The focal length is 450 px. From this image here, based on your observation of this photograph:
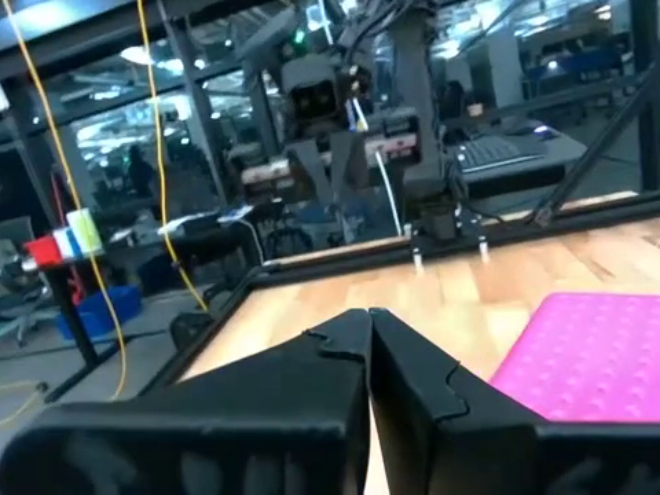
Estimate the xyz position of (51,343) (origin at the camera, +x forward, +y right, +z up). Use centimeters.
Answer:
(354.4, -224.8, -77.1)

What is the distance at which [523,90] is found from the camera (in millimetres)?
3115

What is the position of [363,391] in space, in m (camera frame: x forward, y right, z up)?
(0.064, 0.005, -0.021)

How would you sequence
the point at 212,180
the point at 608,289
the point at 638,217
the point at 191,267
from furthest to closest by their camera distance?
the point at 212,180 → the point at 191,267 → the point at 638,217 → the point at 608,289

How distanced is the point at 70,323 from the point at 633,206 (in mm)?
3089

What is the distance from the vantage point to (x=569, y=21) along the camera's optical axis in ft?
9.856

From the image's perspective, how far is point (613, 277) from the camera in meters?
0.531

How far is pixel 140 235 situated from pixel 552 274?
2107 mm

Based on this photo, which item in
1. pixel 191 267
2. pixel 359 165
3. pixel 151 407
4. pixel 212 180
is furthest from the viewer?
pixel 212 180

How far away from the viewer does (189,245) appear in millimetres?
2133

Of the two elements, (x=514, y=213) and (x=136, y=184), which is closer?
(x=514, y=213)

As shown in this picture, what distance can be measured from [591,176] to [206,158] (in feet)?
11.152

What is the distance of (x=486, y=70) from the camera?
3.106 m

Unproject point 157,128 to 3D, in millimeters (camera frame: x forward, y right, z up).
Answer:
(3729, -1451, 1000)

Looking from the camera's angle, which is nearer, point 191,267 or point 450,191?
point 450,191

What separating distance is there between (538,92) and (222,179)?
8.259ft

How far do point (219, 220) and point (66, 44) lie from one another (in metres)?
2.625

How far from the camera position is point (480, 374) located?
417 mm

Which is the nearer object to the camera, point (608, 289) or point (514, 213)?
point (608, 289)

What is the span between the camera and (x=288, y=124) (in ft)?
1.372

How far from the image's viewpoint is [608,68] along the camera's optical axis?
304.5 cm

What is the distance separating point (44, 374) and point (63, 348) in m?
0.424

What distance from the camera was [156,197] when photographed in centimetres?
390.4
